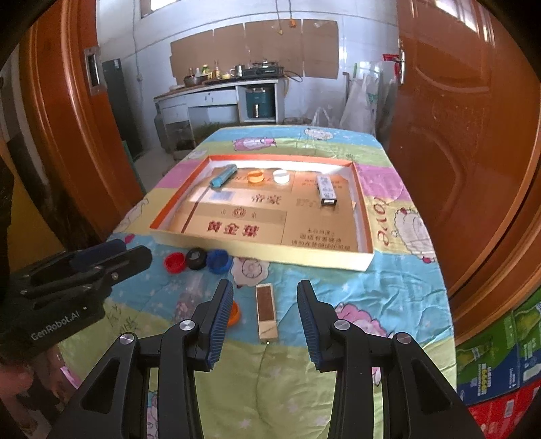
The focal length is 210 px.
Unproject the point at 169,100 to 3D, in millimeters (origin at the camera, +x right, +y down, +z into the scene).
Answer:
(-916, -1235, 1535)

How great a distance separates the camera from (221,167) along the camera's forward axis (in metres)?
0.43

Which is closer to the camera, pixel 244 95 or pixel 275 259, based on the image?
pixel 275 259

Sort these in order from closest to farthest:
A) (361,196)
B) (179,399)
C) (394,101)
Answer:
(179,399) < (361,196) < (394,101)

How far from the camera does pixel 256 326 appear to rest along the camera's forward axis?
19.7cm

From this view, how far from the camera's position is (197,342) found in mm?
71

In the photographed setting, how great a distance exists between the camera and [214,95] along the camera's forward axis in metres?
1.45

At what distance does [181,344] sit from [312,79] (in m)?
2.19

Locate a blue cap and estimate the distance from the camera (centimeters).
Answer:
(219, 260), 25.0 centimeters

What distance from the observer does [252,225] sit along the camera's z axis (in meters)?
0.30

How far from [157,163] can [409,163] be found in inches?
92.55

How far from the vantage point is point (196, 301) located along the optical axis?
0.687 feet

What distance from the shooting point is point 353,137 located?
21.60 inches

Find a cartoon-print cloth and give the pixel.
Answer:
(399,270)

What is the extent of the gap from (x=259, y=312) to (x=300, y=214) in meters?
0.16

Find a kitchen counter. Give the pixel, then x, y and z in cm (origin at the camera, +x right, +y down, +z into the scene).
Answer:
(216, 91), at (-41.5, -116.4, 142.1)

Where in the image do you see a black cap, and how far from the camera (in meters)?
[196, 258], 0.252 meters

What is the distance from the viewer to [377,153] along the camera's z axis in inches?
18.58

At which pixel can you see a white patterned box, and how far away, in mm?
(326, 189), 325 mm

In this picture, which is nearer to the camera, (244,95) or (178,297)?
(178,297)

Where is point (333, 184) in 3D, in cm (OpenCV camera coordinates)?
(12.1, -8.4, 35.7)

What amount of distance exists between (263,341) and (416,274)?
0.21 m

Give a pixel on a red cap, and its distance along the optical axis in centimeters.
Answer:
[174, 262], 25.4 centimeters
